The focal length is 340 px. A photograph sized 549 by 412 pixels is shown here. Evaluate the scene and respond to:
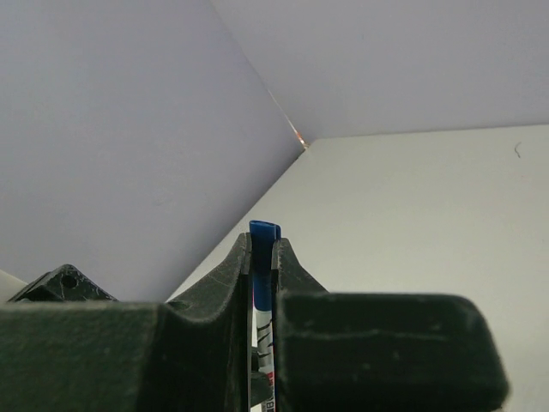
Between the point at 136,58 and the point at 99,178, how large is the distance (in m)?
0.25

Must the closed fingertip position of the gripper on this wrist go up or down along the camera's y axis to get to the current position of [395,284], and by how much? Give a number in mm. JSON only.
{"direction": "down", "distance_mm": 85}

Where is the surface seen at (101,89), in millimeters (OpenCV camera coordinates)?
(-339, -215, 631)

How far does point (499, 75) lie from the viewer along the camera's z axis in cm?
48.3

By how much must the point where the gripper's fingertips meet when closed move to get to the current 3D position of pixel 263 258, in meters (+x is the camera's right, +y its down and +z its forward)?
(-0.004, 0.007, -0.004)

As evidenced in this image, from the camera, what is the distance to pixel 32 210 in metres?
0.58

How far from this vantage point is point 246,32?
0.74 m

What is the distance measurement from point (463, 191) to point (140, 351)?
1.705 feet

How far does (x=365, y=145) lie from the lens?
721 millimetres

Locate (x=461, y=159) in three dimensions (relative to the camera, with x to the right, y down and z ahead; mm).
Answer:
(286, -70, 529)

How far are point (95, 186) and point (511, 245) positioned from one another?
675mm

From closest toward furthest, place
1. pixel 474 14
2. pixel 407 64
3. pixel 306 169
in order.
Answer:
pixel 474 14 < pixel 407 64 < pixel 306 169

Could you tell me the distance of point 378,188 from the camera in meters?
0.59

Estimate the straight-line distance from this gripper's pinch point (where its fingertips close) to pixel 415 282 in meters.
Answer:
0.32

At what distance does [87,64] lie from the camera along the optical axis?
61.3cm

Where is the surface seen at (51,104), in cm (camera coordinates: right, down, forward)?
(-40.3, -17.5, 58.7)

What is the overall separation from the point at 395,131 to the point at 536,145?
264mm

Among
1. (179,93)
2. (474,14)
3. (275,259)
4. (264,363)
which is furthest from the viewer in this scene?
(179,93)

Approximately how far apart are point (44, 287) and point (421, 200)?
482mm

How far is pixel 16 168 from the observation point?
567mm

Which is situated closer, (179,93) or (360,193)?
(360,193)

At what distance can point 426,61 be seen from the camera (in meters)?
0.54

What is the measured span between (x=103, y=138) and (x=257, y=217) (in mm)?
344

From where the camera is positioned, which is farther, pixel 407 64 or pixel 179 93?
pixel 179 93

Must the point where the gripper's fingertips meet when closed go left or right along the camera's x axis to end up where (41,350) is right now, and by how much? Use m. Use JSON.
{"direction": "left", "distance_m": 0.019}

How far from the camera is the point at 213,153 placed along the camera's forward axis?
78.2 centimetres
